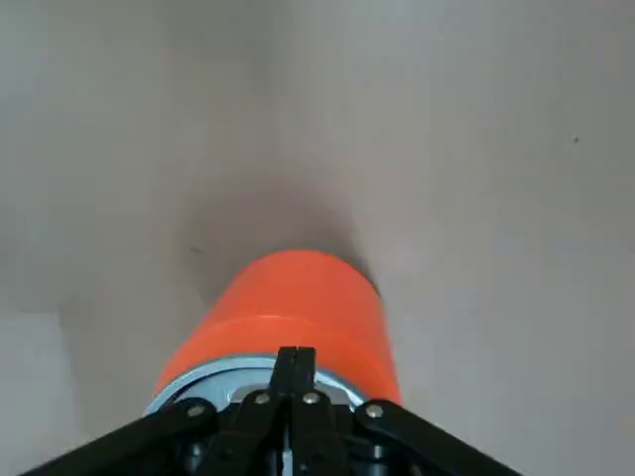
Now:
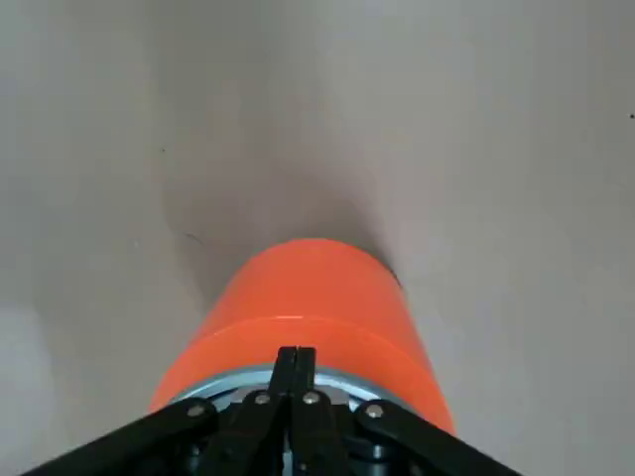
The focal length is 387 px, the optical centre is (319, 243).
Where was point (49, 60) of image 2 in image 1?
[68, 97]
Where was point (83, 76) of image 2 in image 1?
[97, 109]
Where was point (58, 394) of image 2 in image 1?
[73, 387]
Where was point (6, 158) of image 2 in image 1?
[31, 179]
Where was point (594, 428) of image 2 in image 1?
[556, 416]
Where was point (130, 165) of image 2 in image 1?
[137, 184]
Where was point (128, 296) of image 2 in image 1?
[135, 298]
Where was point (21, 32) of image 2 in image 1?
[46, 74]
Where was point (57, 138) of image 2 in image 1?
[74, 162]
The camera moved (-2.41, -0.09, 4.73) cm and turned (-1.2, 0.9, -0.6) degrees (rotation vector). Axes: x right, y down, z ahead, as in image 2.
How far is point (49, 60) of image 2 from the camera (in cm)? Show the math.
Same point in image 1: (68, 97)
Lens distortion: small
Corrected for the turn = (68, 97) rotated by (1.2, -0.9, 0.6) degrees = (59, 83)
Parallax in y = 83 - 60 = 23 px
Pixels from centre = 83 - 243 = -160 px
Depth = (focal length · move down - pixels from centre · move ahead) / parallax = (387 · (-0.09) - (-160) · 4.73) / 23 = (-34.83 - (-756.8)) / 23 = 721.97 / 23 = 31.4 cm
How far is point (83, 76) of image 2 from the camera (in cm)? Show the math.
Same point in image 1: (97, 109)
Lens distortion: small
Corrected for the turn = (97, 109) rotated by (1.2, -0.9, 0.6) degrees = (89, 96)
Parallax in y = 96 - 76 = 20 px
Pixels from centre = 96 - 243 = -147 px
Depth = (focal length · move down - pixels from centre · move ahead) / parallax = (387 · (-0.09) - (-147) · 4.73) / 20 = (-34.83 - (-695.31)) / 20 = 660.48 / 20 = 33.0 cm
